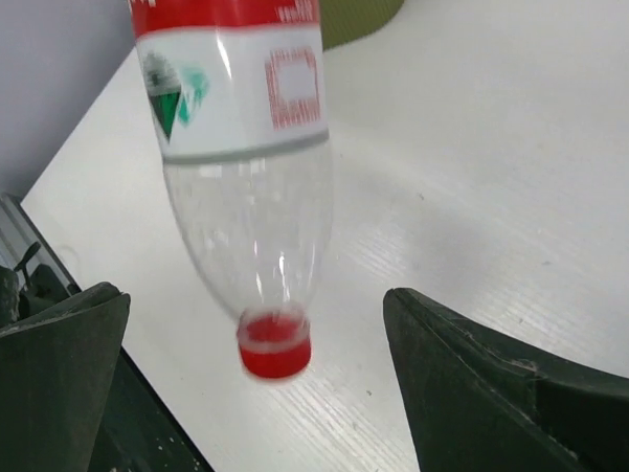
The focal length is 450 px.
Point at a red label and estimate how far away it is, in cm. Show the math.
Position in the image: (167, 7)
Endpoints: (132, 12), (318, 12)
Size in pixels = 318 - 132 = 186 px
True size ≈ 6.0 cm
Distance = focal length * true size / size in pixels = 450 * 6.0 / 186 = 14.5 cm
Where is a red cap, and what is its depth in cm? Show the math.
Position in the image: (272, 332)
Endpoints: (239, 345), (311, 345)
Size in pixels = 311 - 239 = 72 px
True size ≈ 2.9 cm
Distance = focal length * true size / size in pixels = 450 * 2.9 / 72 = 18.1 cm
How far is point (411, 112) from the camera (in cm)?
42.1
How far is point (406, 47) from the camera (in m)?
0.45
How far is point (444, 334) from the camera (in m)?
0.10
